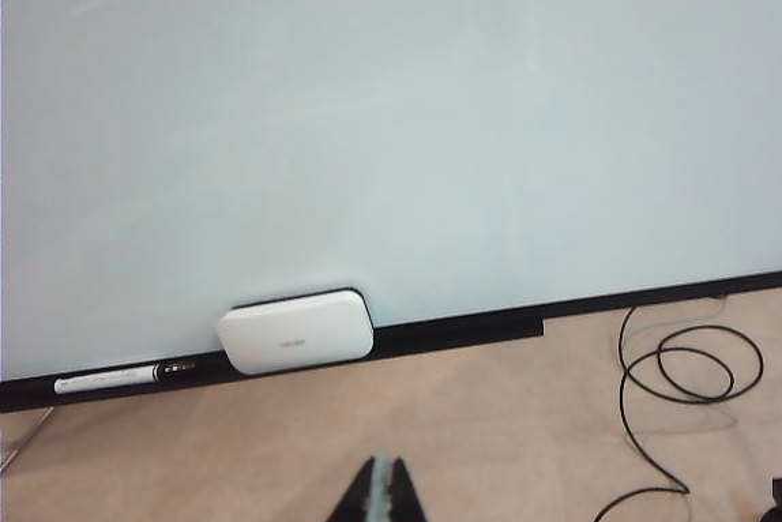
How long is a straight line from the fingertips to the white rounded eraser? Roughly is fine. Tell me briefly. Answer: Approximately 44 cm.
